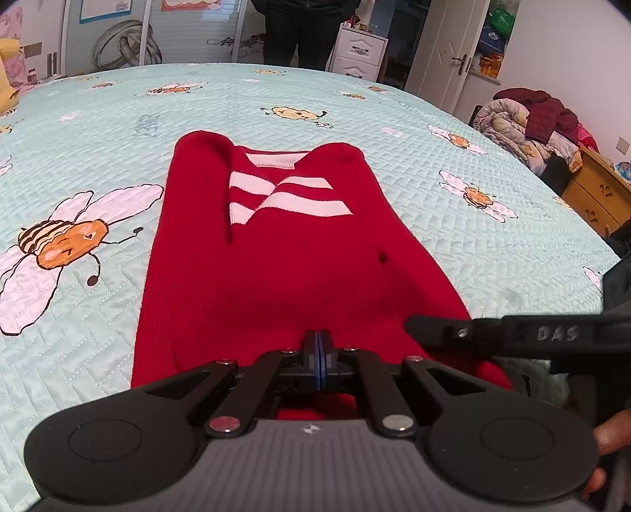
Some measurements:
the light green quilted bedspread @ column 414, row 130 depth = 24 in
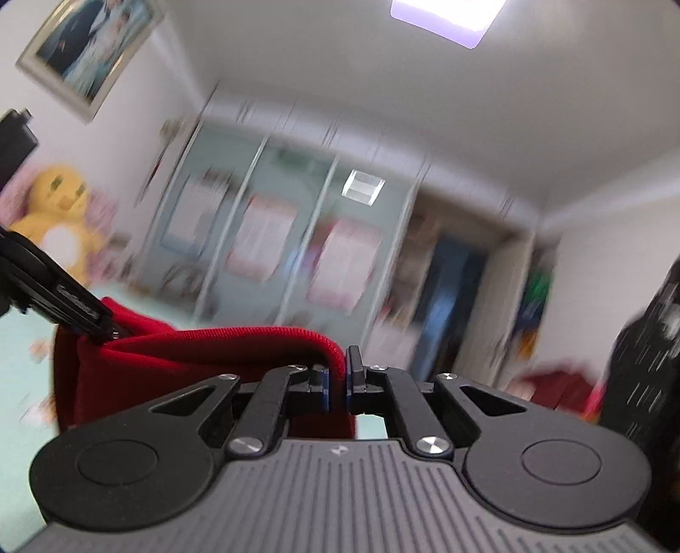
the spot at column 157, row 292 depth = 96 in
